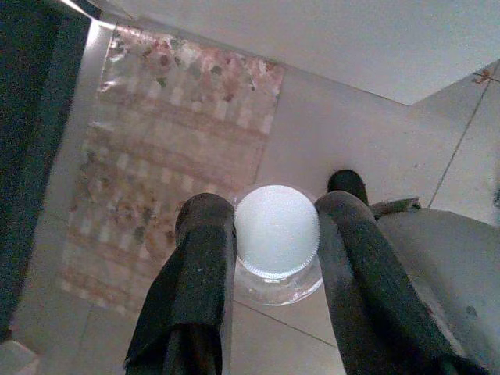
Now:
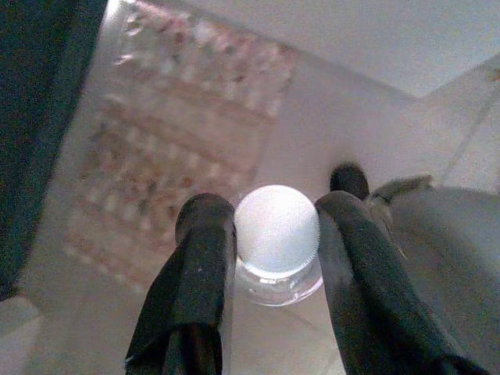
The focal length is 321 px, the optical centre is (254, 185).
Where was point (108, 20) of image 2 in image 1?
[89, 47]
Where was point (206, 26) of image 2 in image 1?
[191, 47]
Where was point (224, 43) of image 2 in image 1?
[210, 63]
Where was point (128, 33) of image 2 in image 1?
[111, 60]
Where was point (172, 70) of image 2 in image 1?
[159, 94]
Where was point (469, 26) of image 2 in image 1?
[464, 36]
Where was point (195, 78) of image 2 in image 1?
[184, 100]
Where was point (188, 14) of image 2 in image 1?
[171, 37]
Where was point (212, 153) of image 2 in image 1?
[207, 174]
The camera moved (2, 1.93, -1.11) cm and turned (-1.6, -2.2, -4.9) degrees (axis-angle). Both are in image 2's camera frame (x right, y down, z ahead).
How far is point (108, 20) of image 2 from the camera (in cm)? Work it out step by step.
Match in image 1: (89, 47)
Lens distortion: small
With the camera's turn undone = (89, 47) rotated by (1.6, 2.2, 4.9) degrees = (115, 26)
Parallax in x = 115 - 108 = 7 px, too small to triangulate
Depth by eye ~ 70.3 cm
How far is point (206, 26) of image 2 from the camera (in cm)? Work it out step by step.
Match in image 1: (191, 47)
Lens distortion: small
With the camera's turn undone = (191, 47) rotated by (1.6, 2.2, 4.9) degrees = (215, 33)
Parallax in x = 215 - 206 = 9 px, too small to triangulate
Depth by eye ~ 65.6 cm
